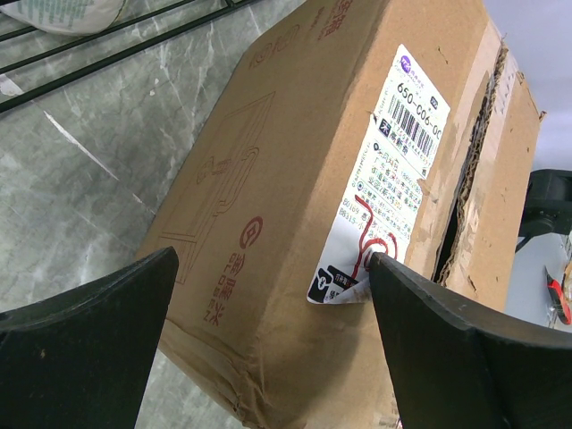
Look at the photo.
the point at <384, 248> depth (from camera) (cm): 15.4
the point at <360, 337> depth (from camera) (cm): 14.2
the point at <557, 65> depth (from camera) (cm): 61.2
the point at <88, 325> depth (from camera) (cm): 8.5
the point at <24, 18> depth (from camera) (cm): 20.6
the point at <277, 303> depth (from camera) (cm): 12.0
